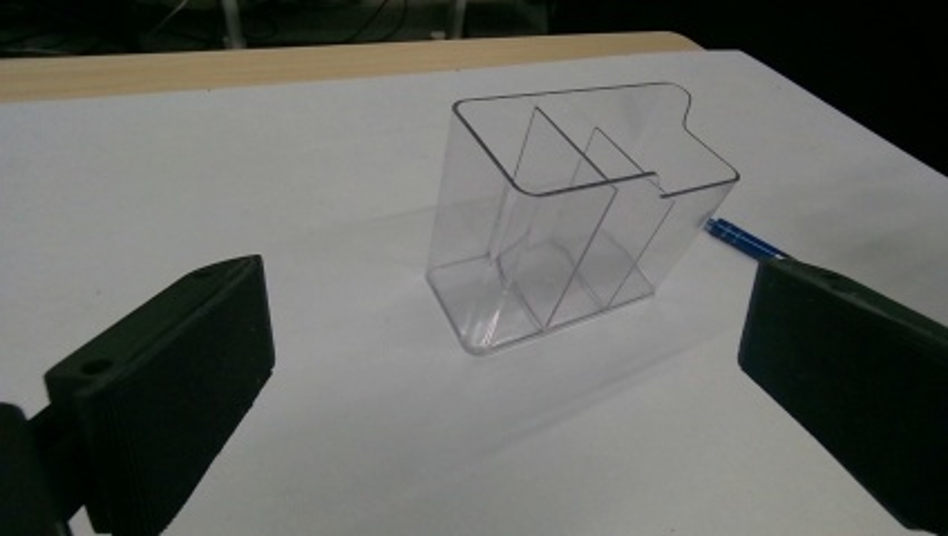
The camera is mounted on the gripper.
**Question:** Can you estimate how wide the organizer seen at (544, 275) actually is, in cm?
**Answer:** Around 14.3 cm, I'd say.

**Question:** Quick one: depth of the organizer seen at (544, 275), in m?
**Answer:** About 0.204 m.

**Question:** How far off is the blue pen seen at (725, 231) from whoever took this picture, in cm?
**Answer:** Roughly 32.8 cm from the viewpoint.

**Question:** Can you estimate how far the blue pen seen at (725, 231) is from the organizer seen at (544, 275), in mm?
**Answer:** 190 mm or so.

